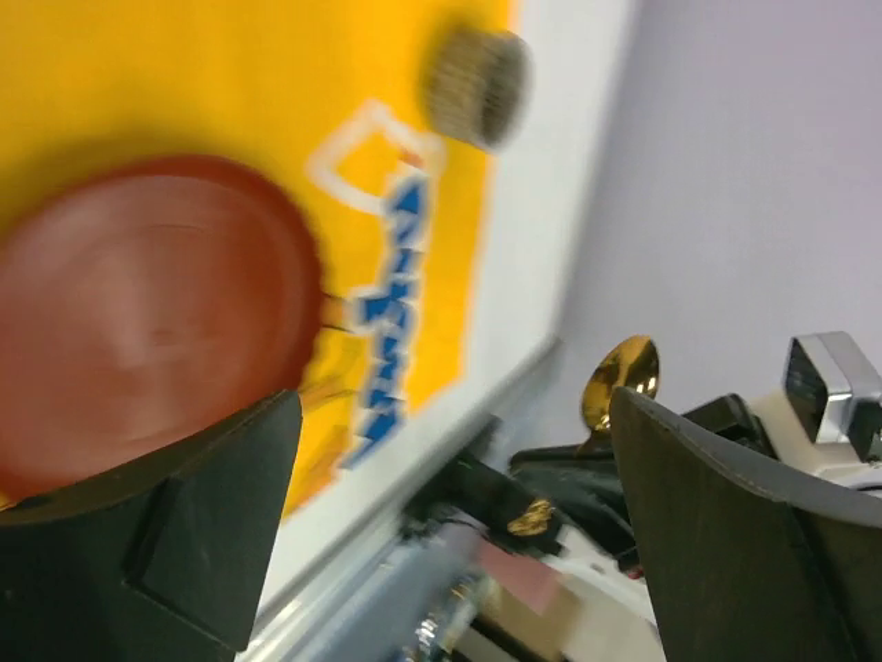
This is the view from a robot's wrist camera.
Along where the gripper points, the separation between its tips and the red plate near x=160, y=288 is 0.082m.
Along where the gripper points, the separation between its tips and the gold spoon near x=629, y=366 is 0.070m.
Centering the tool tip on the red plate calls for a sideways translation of 0.128m left.
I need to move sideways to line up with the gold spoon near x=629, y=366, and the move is 0.083m right.
